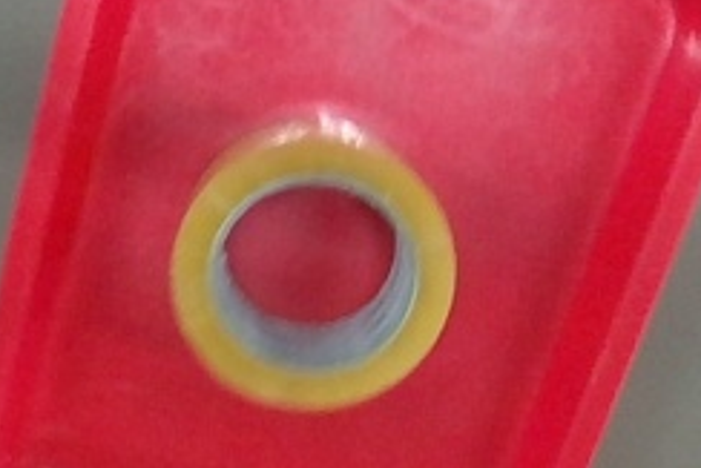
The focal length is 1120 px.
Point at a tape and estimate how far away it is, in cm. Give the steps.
Location: (285, 363)
Edges: (229, 388), (395, 157)
Size in pixels = sqrt((395 - 229)**2 + (388 - 157)**2) = 284 px
Actual size ~ 11.6 cm
Depth = focal length * actual size / size in pixels = 1120 * 11.6 / 284 = 45.7 cm
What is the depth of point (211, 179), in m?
0.438
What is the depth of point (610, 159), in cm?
46.9
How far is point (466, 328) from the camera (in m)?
0.492
